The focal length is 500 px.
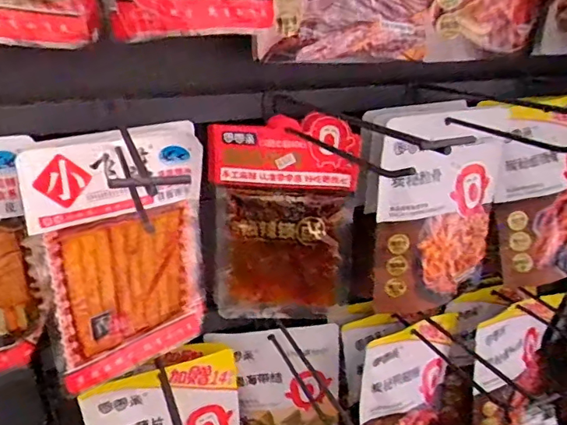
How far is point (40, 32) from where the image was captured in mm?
400

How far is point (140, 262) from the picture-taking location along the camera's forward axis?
20.18 inches

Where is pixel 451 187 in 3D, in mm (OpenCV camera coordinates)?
(201, -29, 604)

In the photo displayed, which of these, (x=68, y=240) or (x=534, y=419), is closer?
(x=68, y=240)

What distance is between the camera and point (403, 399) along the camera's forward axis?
672mm

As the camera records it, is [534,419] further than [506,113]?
Yes

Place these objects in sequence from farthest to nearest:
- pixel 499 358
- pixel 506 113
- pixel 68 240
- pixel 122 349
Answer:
pixel 499 358, pixel 506 113, pixel 122 349, pixel 68 240

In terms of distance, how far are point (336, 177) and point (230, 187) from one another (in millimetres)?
120

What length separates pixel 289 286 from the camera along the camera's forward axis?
613mm

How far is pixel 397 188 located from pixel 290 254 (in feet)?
0.476

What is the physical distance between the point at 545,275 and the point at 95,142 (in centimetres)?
59.8

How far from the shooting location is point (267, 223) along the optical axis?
583mm

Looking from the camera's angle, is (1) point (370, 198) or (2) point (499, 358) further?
(2) point (499, 358)

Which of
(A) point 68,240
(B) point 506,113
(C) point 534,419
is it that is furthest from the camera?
(C) point 534,419

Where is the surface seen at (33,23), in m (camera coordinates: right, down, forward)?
(-0.197, -0.149, 0.397)

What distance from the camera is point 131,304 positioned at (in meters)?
0.519

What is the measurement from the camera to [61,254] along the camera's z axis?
1.495ft

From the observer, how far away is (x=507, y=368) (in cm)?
74.7

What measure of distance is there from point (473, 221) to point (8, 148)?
0.525 metres

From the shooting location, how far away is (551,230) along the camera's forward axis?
679 mm

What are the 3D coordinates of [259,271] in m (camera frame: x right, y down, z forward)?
(-0.029, 0.071, 0.606)

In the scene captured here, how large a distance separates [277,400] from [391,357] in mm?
162

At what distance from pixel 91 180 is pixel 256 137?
18.0cm
